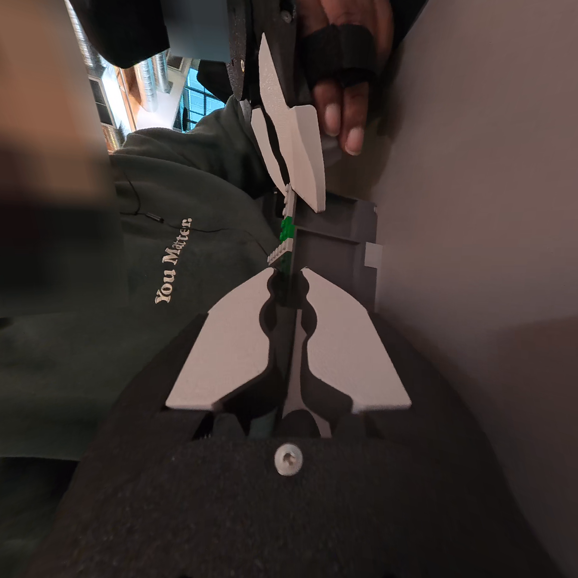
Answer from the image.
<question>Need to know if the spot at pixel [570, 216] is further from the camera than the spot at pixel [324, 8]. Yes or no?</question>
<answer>no</answer>
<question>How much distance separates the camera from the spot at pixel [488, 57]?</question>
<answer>108 mm</answer>
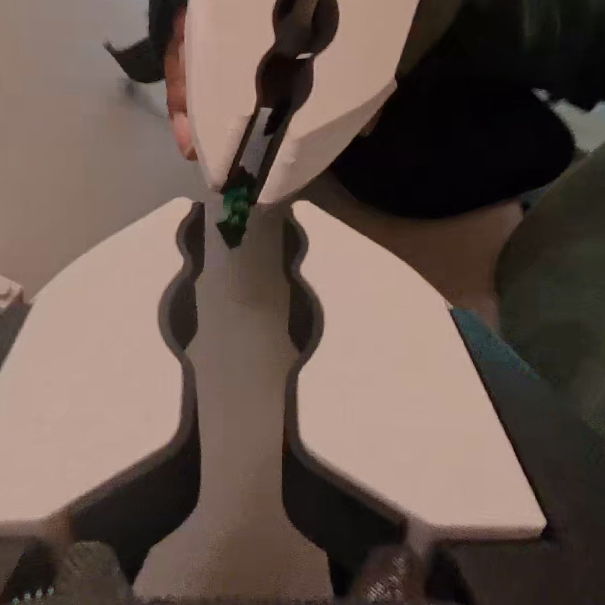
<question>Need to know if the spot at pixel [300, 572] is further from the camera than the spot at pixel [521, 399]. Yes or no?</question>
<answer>yes</answer>
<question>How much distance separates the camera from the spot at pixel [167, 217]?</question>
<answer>113 mm</answer>
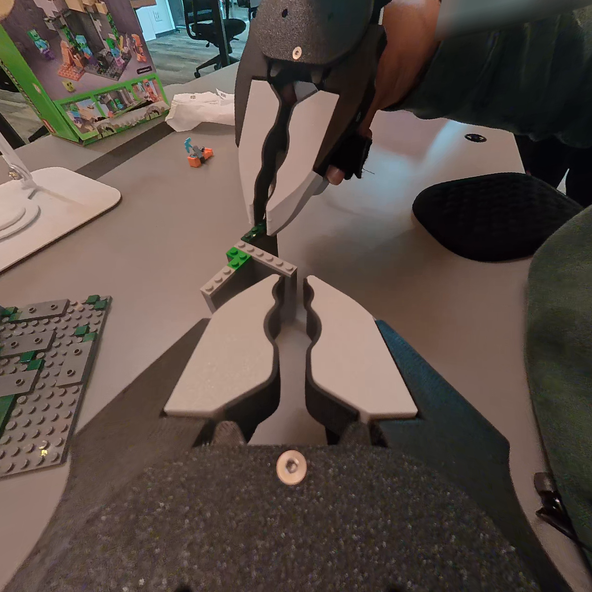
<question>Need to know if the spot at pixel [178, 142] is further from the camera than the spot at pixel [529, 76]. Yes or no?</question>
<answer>yes</answer>
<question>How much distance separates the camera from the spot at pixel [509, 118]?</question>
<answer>217 mm</answer>
